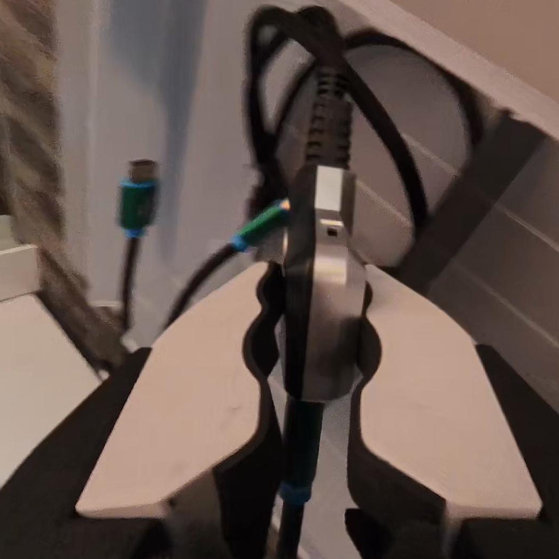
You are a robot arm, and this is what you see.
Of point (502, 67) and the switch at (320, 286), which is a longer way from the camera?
Point (502, 67) is further away.

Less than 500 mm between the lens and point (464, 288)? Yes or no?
yes

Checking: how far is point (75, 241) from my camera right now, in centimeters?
Roughly 53.0 cm from the viewpoint.

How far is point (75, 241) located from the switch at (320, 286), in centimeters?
Estimated: 49.8 cm.

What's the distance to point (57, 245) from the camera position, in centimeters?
The depth is 273.3 cm.

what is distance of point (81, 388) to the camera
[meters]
About 2.821 m.

